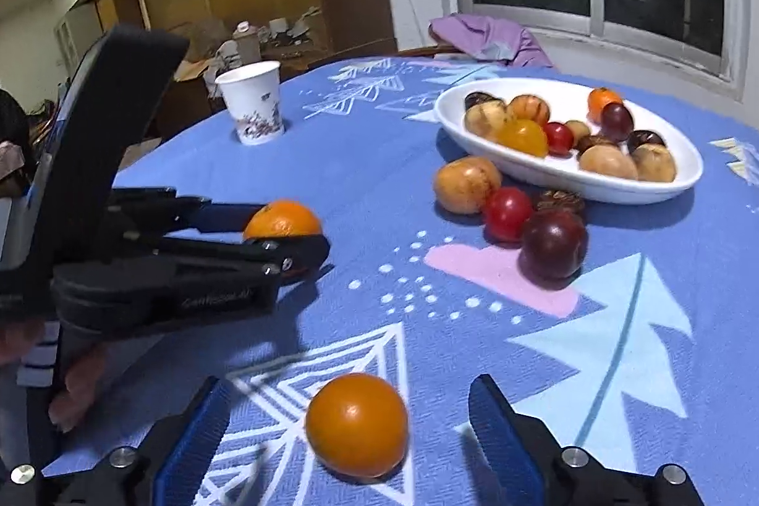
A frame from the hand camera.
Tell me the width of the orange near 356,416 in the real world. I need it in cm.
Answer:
3.6 cm
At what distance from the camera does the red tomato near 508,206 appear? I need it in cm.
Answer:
20.5 cm
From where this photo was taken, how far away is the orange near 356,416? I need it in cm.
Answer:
12.1 cm
